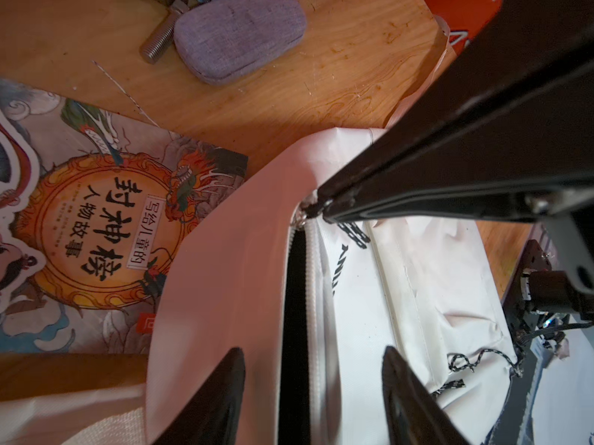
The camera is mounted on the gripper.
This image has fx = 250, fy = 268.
With a barrier placed midway between the orange disc @ (101, 217) and the lavender pouch @ (237, 35), which side of it in the image, left or right, would the arm reach to grab the orange disc @ (101, 217)?
Answer:
Left
Tap the orange disc @ (101, 217) on its left side, camera view. Does the orange disc @ (101, 217) end up farther or closer, relative to the lavender pouch @ (237, 35)?
Answer:
Closer
